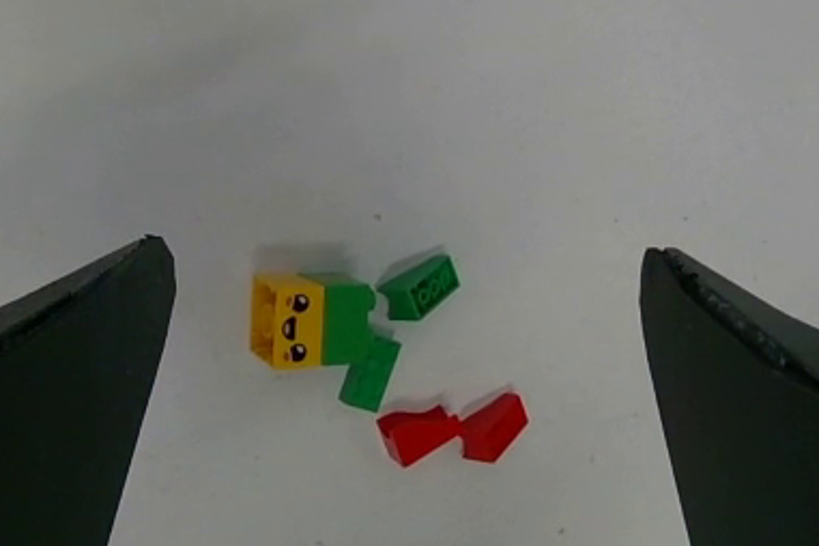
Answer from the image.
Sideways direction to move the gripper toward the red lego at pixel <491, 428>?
right
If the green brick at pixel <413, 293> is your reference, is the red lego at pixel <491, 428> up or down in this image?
down
